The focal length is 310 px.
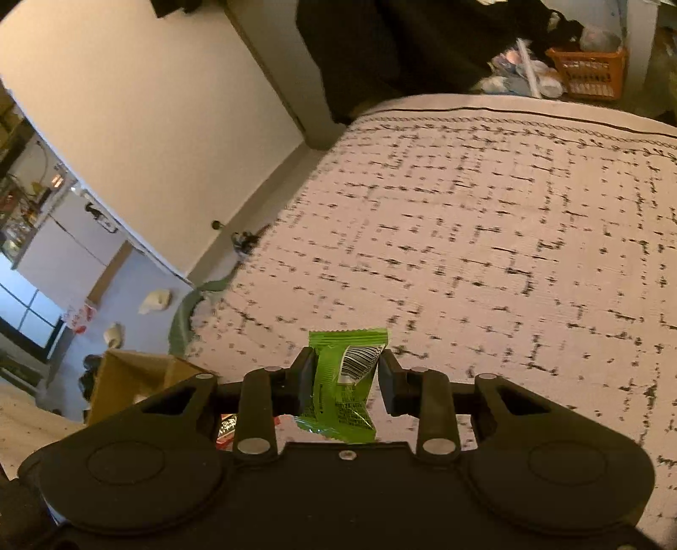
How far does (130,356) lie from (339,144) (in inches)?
16.46

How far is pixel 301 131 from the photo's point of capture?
1.464 m

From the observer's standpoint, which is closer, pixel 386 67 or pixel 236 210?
pixel 386 67

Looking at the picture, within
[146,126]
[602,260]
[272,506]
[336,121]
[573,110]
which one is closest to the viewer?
[272,506]

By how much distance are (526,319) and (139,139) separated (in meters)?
1.268

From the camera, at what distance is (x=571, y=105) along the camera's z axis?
0.307 m

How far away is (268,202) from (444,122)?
1.123 m

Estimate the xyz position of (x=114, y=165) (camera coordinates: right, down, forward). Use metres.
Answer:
(-0.843, -0.410, 0.861)

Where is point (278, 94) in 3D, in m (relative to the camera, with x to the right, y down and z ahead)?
(-0.330, -0.875, 1.295)

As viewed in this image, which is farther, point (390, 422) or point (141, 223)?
point (141, 223)

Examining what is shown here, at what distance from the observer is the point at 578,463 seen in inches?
1.62

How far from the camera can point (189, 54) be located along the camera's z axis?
0.915m

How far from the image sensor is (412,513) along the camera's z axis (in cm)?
3.9

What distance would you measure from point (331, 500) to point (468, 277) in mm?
248

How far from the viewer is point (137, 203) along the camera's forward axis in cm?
97.7

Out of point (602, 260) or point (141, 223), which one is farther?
point (141, 223)

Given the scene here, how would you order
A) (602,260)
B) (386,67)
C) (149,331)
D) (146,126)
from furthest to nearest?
(149,331) → (146,126) → (386,67) → (602,260)

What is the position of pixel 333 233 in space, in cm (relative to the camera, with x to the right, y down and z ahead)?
(-1.7, -5.4, 37.3)

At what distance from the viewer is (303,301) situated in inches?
13.27

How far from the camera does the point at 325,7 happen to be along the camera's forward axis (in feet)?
1.261

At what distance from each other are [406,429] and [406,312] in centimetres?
10.1

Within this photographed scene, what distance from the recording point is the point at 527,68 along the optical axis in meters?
0.395

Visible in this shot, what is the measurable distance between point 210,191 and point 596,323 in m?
1.340
